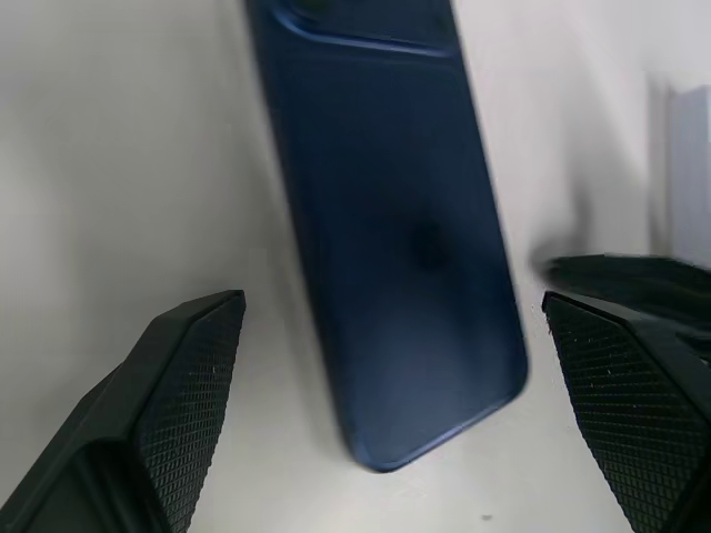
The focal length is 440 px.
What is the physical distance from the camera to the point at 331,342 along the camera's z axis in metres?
0.107

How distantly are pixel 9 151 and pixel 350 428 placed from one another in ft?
0.300

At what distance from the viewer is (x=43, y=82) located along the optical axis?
3.26 inches

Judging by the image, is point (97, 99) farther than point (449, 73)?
No

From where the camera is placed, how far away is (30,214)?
0.262 ft

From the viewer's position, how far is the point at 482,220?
0.456ft

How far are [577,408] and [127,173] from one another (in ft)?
0.340

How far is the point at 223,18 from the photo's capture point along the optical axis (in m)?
0.102

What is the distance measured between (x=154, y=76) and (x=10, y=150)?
32 mm

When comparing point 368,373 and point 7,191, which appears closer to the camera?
point 7,191

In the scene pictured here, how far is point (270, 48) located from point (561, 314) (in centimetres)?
9.2

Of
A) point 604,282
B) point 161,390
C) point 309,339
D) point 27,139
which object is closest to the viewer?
point 161,390

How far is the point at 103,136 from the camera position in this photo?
8.7cm

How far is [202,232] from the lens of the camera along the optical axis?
3.77 inches

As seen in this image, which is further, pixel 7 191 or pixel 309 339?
pixel 309 339

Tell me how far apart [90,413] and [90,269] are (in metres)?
0.037

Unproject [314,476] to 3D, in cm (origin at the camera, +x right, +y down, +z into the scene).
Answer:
(-1.0, 4.9, 10.2)

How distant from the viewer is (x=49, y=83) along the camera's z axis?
8.3 cm

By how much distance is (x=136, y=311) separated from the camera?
0.088m

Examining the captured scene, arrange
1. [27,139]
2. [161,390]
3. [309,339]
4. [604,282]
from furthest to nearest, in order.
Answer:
[604,282]
[309,339]
[27,139]
[161,390]

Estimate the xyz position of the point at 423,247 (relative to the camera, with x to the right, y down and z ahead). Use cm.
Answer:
(1.9, -0.6, 12.2)

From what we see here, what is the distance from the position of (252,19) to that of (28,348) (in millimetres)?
87

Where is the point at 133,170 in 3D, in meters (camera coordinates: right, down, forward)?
(-0.046, -0.020, 0.090)
